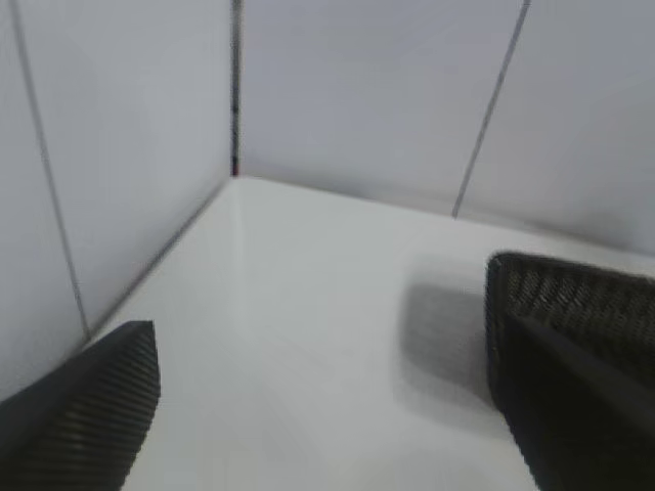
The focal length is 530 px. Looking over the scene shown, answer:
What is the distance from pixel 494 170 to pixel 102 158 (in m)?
0.502

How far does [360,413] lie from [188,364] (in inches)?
5.55

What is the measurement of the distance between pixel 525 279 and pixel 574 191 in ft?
0.951

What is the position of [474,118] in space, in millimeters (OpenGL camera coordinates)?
(184, 149, -696)

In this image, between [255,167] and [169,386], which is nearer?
[169,386]

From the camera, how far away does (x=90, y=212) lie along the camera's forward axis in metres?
0.481

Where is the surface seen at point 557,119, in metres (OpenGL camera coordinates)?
(0.285, 0.144, -0.678)

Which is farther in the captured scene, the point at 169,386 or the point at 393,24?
the point at 393,24

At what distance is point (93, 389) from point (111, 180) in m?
0.449

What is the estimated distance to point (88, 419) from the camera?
0.090 meters

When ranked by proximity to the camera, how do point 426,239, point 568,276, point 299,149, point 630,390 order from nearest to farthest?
point 630,390 < point 568,276 < point 426,239 < point 299,149

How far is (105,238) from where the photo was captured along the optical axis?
1.658 ft

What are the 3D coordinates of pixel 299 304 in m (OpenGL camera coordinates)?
(-0.033, -0.068, -0.499)

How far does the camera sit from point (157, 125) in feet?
1.835

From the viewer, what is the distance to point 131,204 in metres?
0.540

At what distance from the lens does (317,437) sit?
1.276 feet

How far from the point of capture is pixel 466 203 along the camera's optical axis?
2.557 ft

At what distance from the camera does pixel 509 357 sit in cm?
11.8

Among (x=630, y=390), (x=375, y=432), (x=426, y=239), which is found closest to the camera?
(x=630, y=390)

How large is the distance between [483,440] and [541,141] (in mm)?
428

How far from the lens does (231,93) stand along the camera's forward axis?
0.737m

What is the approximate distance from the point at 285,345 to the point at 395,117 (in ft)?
1.267

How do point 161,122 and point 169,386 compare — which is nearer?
point 169,386
